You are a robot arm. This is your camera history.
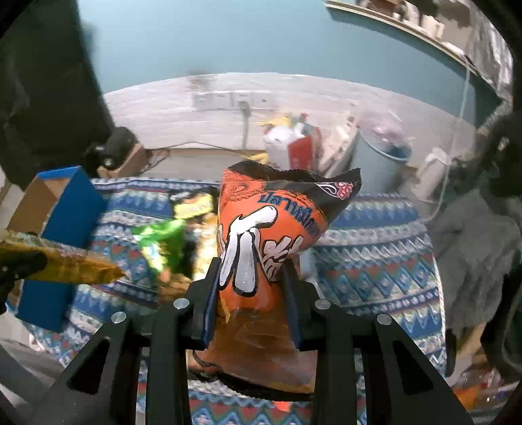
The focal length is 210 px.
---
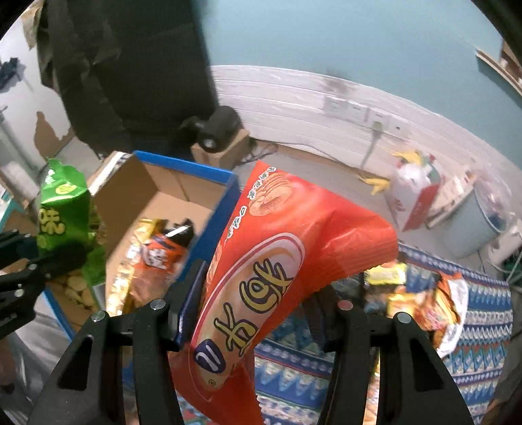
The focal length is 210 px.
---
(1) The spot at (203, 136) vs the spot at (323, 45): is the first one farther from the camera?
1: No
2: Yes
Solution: 2
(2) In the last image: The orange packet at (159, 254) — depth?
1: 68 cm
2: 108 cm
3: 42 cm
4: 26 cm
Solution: 4
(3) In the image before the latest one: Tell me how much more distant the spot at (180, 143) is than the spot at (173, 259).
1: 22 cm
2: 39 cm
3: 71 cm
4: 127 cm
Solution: 3
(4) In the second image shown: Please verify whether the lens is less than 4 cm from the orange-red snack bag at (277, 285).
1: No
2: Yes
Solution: 1
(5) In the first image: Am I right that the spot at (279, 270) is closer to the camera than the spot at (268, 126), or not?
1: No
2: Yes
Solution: 2
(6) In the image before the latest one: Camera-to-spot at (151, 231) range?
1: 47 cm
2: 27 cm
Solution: 2
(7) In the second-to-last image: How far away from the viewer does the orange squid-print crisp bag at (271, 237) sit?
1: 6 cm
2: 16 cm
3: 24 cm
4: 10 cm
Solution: 4
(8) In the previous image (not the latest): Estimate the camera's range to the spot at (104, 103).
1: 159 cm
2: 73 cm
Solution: 2
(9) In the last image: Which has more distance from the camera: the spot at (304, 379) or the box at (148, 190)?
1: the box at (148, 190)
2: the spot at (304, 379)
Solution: 1
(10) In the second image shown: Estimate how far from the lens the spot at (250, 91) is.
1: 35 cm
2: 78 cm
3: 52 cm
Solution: 2
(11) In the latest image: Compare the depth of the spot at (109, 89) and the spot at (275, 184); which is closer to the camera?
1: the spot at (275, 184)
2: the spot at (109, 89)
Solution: 1
